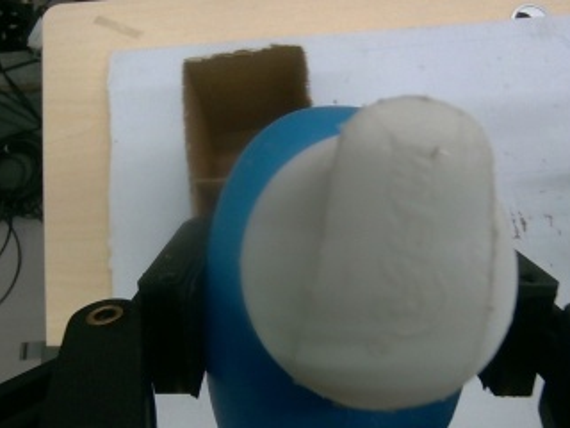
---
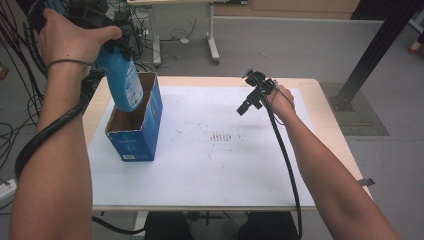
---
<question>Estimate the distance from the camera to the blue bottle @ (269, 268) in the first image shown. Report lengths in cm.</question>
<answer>6.3</answer>
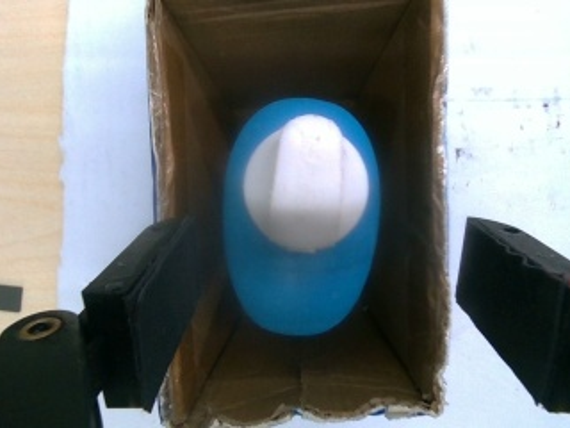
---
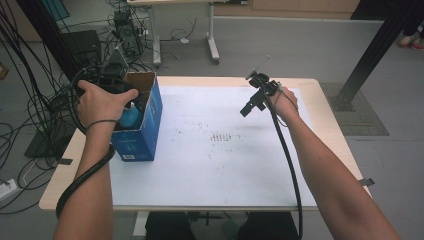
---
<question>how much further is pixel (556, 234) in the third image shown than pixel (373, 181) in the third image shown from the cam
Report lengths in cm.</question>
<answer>16.6</answer>
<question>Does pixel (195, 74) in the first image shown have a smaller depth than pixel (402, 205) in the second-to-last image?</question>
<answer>No</answer>
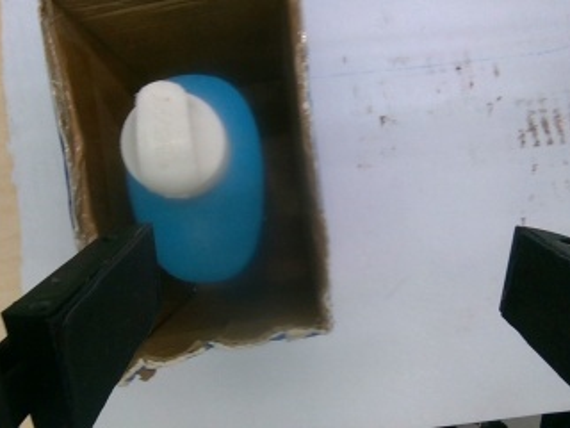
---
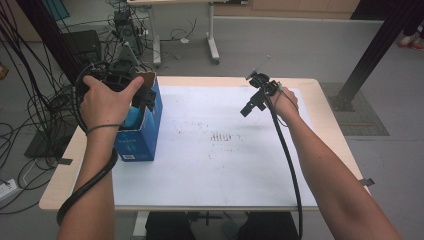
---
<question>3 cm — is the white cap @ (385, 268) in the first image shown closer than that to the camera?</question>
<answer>No</answer>
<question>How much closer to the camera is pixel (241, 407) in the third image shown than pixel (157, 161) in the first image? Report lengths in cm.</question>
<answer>32.6</answer>
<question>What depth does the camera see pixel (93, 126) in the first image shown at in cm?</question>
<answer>48.4</answer>
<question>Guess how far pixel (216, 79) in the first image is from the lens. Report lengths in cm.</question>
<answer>33.6</answer>
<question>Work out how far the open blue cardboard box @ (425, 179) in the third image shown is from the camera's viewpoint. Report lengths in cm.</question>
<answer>13.7</answer>
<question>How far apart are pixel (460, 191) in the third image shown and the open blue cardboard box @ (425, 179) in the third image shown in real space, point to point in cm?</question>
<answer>17.6</answer>
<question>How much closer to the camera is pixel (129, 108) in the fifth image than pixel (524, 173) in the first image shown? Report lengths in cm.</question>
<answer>24.5</answer>
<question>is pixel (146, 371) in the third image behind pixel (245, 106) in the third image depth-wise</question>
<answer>No</answer>
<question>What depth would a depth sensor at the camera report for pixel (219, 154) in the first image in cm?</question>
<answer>44.9</answer>
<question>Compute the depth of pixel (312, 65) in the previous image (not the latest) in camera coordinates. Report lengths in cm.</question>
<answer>31.6</answer>
